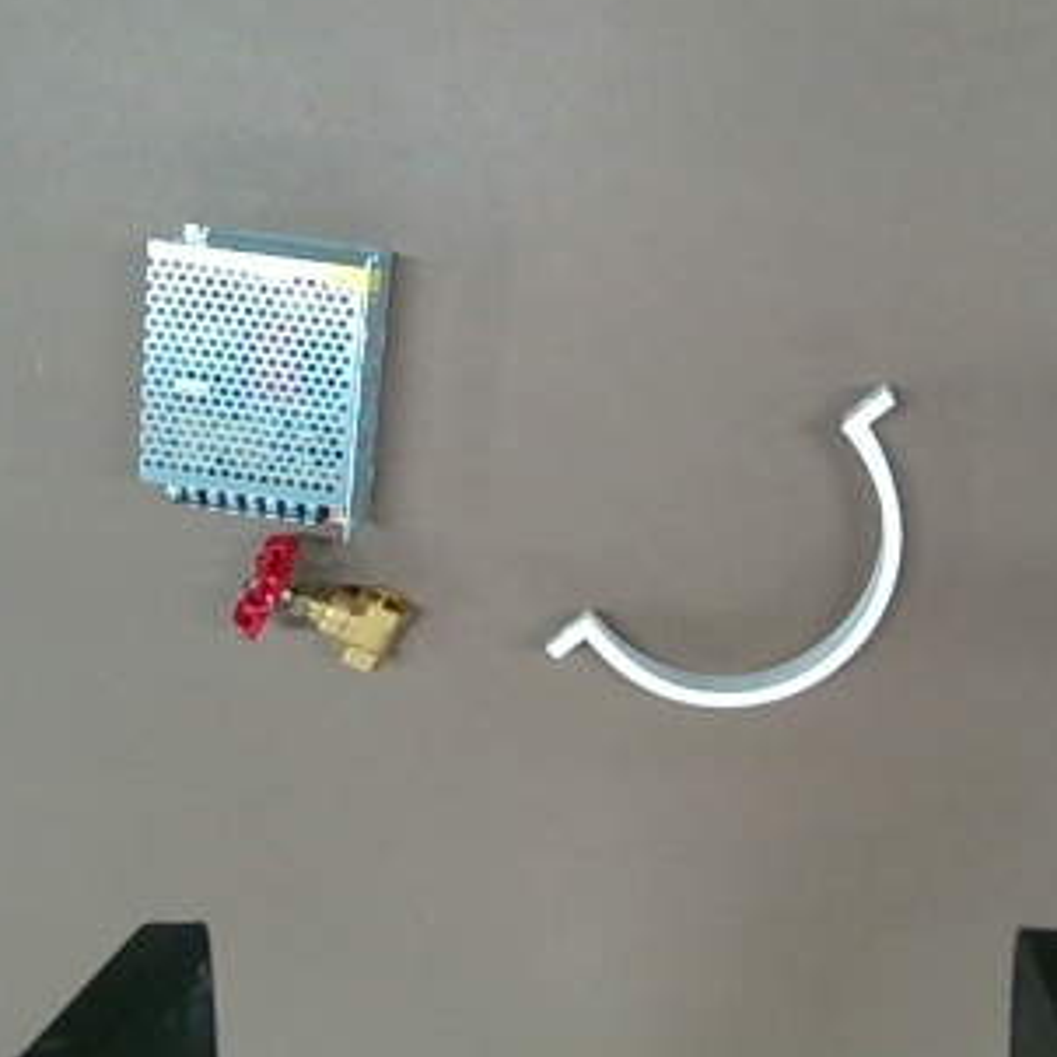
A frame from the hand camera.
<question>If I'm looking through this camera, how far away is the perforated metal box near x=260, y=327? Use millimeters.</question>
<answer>About 599 millimeters.</answer>
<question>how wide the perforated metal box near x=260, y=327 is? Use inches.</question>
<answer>About 4.2 inches.</answer>
